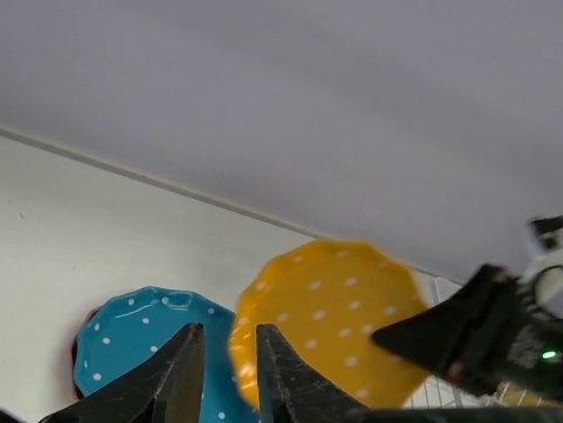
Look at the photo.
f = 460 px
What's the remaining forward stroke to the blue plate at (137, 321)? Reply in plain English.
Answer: Along the tool axis, the blue plate sits beyond the tool tip by 191 mm.
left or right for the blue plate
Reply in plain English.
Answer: To grasp the blue plate, the jaws have to slide left.
